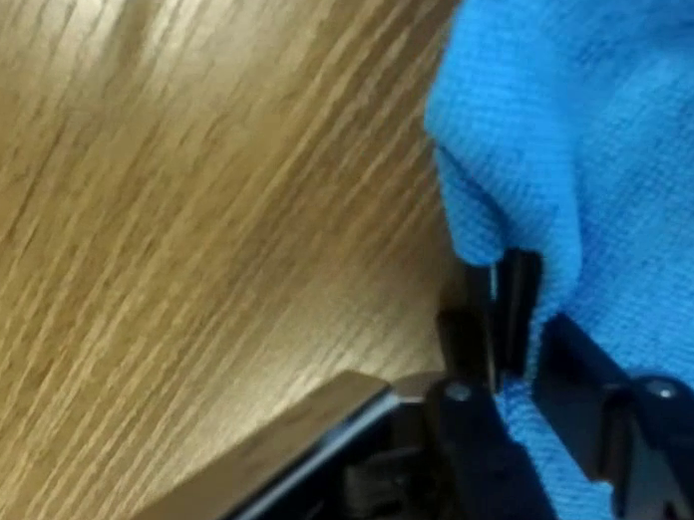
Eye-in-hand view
- Next, the distance between the wooden table at (113, 232) and pixel (281, 358). Use cm.
- I get 5.0 centimetres.
- Need the farther of pixel (97, 376) and pixel (289, 18) from the camera.
- I'd go with pixel (97, 376).
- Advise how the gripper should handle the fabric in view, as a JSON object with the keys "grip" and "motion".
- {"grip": "pinch a fold or edge firmly between the fingers", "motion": "lift and move slowly so it does not slip or bunch up"}
- What's the range from the camera to the wooden table at (113, 232) (cm)?
- I'd say 17.5 centimetres.
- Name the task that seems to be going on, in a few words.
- Gripping or folding a blue cloth
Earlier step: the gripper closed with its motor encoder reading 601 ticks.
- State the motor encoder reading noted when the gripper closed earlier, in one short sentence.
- The motor encoder read 601 ticks.
- Say whether pixel (678, 446) is located less than 20 centimetres from the camera that shot this.
- yes
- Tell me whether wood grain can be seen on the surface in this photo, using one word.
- Yes
